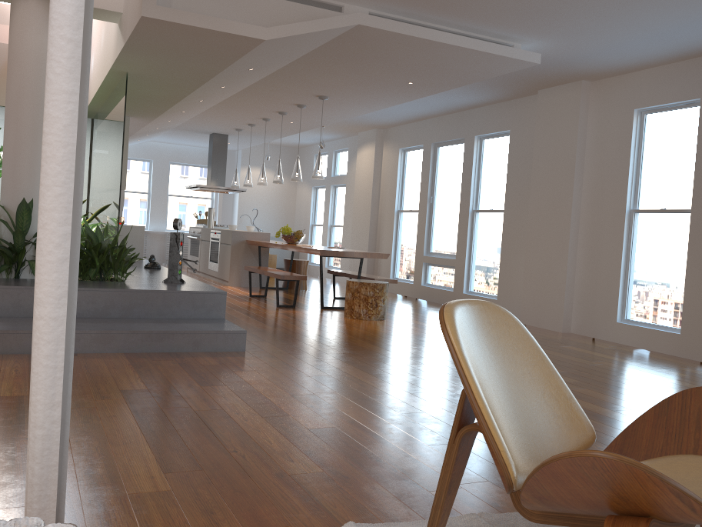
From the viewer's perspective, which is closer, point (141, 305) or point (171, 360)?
point (171, 360)

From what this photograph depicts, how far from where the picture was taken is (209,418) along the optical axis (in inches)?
126

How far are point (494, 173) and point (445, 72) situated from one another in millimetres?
2606

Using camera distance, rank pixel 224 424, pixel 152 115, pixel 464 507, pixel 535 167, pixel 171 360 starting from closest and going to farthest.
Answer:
pixel 464 507, pixel 224 424, pixel 171 360, pixel 535 167, pixel 152 115

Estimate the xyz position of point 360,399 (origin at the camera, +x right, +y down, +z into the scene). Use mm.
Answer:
(51, 746, 3748)

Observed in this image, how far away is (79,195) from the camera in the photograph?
1867mm

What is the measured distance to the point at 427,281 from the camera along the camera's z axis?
1020 centimetres

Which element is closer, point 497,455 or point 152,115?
point 497,455

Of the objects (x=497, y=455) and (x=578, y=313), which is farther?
(x=578, y=313)

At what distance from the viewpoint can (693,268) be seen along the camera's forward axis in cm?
607

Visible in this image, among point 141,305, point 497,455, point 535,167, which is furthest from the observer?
point 535,167

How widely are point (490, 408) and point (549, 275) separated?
617 centimetres

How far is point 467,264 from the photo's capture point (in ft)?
30.3

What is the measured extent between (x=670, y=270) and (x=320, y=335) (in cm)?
334

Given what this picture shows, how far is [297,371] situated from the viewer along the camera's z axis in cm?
437

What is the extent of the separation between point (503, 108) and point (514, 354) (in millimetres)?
7147

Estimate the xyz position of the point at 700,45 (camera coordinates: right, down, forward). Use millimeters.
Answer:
(2966, -1851, 5756)

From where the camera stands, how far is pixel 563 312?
7.34m

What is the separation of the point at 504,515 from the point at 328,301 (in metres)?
6.76

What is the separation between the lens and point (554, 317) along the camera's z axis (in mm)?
7453

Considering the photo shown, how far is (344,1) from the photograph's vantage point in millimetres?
5287

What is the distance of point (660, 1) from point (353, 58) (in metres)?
2.63

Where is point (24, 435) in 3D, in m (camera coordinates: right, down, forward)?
(-1.32, 0.69, 2.77)
